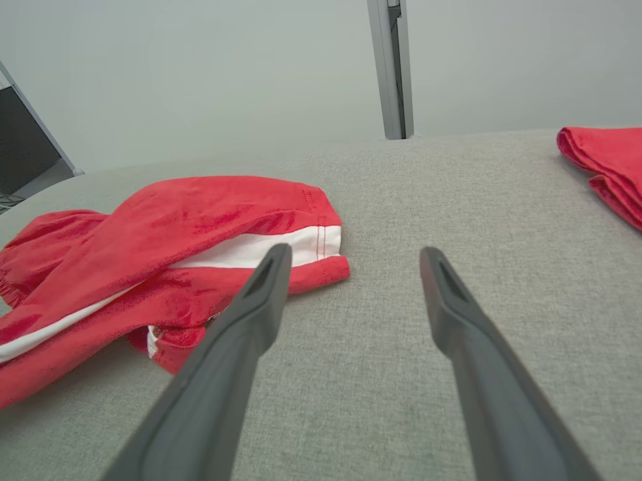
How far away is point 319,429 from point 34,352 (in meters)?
0.174

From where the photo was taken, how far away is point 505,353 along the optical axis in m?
0.066

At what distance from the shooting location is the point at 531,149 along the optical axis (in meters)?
0.322

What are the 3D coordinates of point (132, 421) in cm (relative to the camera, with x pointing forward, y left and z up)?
(20.0, 10.9, -10.5)

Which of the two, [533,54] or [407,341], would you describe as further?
[533,54]

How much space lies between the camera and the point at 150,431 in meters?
0.058

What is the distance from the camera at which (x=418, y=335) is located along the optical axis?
18.6 centimetres

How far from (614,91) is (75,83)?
122.9cm

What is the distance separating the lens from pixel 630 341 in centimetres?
15.1

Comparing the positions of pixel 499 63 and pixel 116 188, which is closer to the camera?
pixel 116 188

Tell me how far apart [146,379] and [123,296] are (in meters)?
0.054

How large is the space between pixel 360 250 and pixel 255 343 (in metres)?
0.177

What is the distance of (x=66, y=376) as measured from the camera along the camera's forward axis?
0.238 m

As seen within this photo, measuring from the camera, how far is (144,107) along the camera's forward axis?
87.3 cm

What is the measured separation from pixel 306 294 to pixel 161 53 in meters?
0.781

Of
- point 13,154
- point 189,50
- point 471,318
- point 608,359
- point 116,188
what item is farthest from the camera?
point 13,154

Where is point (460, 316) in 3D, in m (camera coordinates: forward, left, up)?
(0.076, -0.034, -0.019)

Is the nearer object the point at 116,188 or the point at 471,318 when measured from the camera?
the point at 471,318

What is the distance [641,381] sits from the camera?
13.7 centimetres

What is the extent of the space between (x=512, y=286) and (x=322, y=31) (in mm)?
618

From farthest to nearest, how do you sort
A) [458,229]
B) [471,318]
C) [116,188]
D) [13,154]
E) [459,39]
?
[13,154] → [459,39] → [116,188] → [458,229] → [471,318]

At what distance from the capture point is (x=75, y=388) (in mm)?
228

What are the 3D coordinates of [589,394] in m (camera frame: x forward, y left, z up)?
(0.141, -0.128, -0.074)
